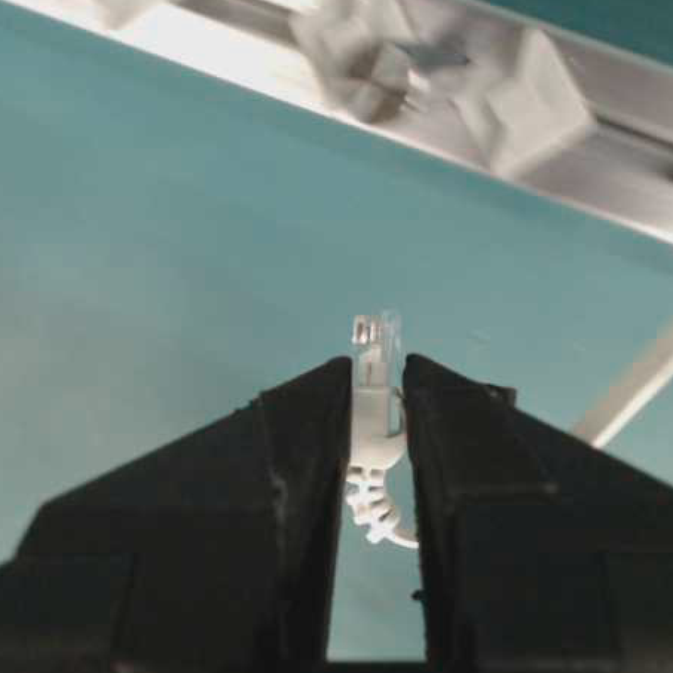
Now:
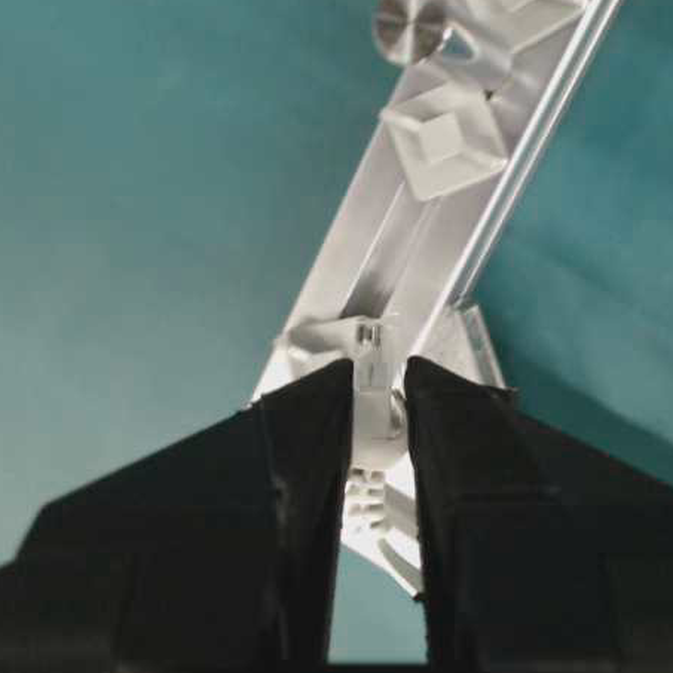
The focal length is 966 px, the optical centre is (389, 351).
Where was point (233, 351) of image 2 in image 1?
out of view
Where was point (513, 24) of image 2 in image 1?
out of view
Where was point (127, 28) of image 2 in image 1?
out of view
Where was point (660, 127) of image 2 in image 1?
out of view
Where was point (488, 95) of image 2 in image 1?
out of view
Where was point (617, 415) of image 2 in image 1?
out of view
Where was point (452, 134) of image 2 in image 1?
out of view
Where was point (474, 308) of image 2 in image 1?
out of view
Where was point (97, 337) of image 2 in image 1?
out of view
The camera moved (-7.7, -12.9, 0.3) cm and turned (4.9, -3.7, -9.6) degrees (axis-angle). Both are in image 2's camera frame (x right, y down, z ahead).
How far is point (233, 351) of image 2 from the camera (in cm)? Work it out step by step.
Same point in image 1: out of view, so can't triangulate
Depth ~ 25.1 cm
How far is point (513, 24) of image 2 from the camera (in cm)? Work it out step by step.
Same point in image 1: out of view, so can't triangulate
Depth ~ 18.1 cm
